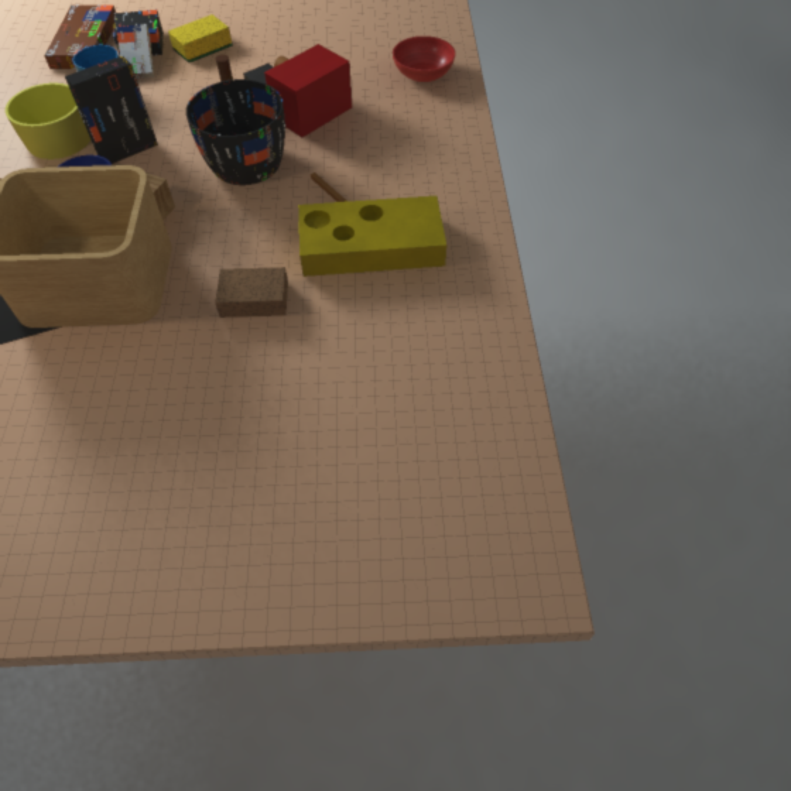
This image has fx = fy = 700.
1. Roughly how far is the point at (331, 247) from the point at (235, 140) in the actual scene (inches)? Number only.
9.1
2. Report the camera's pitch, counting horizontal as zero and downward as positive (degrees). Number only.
56
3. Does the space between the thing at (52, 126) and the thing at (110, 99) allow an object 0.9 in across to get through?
Yes.
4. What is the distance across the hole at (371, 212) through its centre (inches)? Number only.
1.4
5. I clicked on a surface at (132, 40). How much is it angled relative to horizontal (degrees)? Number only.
31
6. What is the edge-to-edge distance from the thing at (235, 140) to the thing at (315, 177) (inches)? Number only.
2.1
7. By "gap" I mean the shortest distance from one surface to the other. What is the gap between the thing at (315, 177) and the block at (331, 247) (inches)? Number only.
0.8
